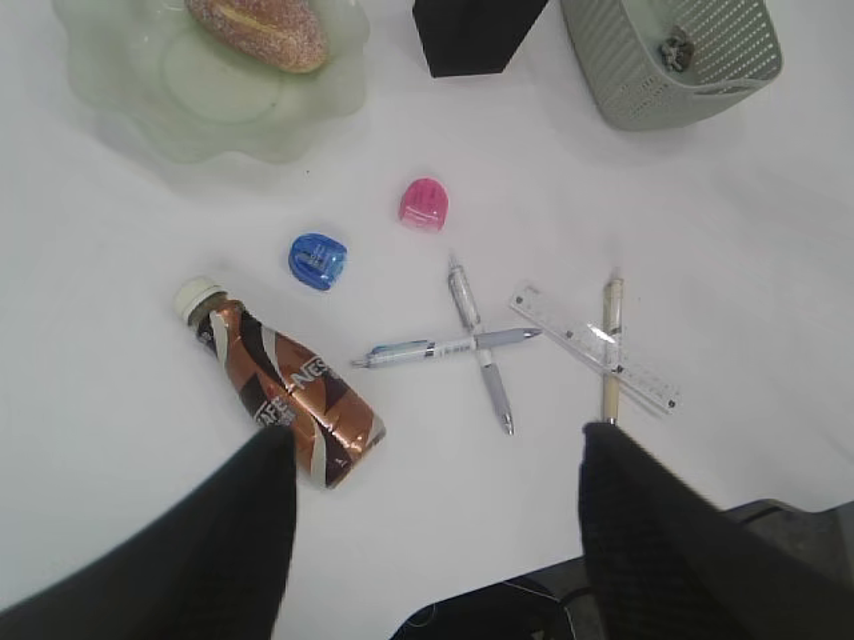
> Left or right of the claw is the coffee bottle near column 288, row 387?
left
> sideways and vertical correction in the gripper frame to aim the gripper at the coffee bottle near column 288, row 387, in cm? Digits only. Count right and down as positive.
-9.2, 12.9
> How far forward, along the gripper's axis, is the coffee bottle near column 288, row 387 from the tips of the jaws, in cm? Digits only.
26.3
